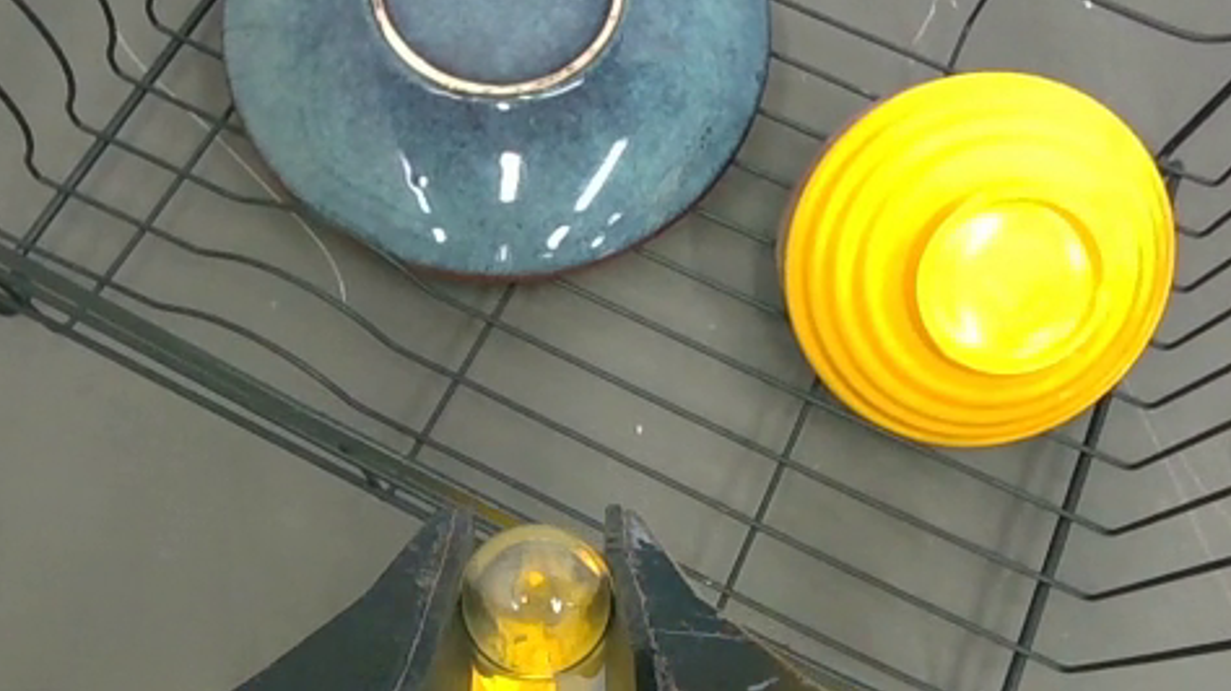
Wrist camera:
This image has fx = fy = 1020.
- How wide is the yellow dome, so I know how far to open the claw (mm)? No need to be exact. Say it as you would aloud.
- One hundred twenty-one millimetres.
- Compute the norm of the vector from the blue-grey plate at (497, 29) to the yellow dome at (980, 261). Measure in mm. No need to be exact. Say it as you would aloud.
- One hundred eighty-three millimetres.
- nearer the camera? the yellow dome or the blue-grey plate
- The yellow dome.
